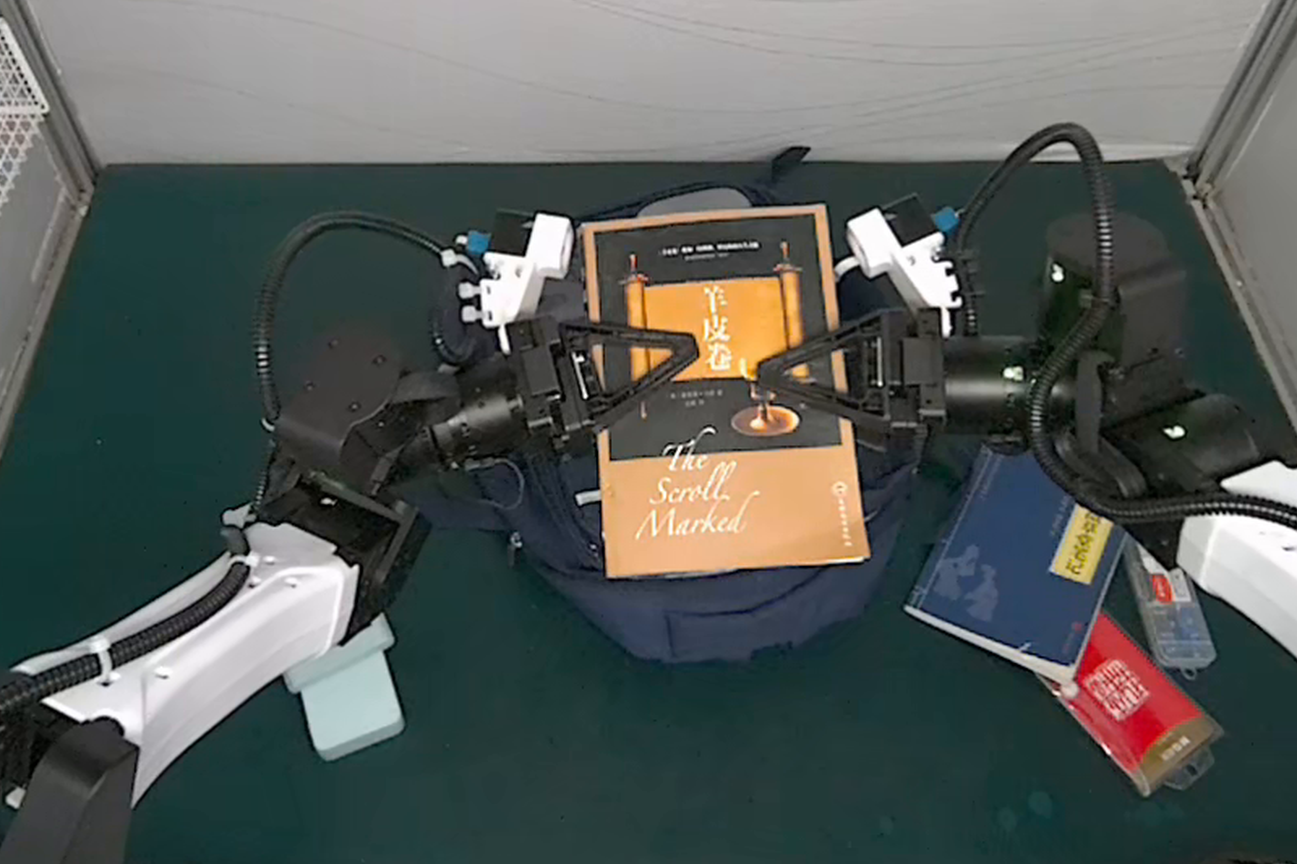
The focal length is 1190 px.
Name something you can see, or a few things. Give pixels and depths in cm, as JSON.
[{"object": "red box", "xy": [1142, 715], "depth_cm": 88.0}]
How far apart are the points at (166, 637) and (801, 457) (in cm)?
34.7
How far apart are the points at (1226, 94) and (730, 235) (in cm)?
76.8
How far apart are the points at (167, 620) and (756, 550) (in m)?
0.309
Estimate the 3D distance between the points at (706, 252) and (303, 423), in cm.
25.3
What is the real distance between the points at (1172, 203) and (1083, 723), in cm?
60.0
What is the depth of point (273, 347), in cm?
59.9
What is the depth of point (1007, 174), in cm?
66.9
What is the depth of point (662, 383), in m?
0.674
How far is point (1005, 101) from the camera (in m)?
1.220
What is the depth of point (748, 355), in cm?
68.5
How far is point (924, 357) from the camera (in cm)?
64.2
